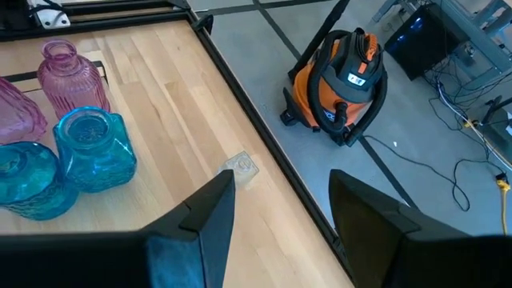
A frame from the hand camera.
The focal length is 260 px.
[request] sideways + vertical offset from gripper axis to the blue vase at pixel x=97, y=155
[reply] You'd move 16.6 cm to the left and 4.6 cm down.
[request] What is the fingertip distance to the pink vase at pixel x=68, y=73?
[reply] Looks like 28.4 cm.
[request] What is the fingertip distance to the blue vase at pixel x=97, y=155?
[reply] Looks like 22.1 cm.
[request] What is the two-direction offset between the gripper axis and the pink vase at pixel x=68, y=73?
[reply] The alignment correction needed for the pink vase at pixel x=68, y=73 in gripper coordinates is 21.1 cm to the left and 2.8 cm up.
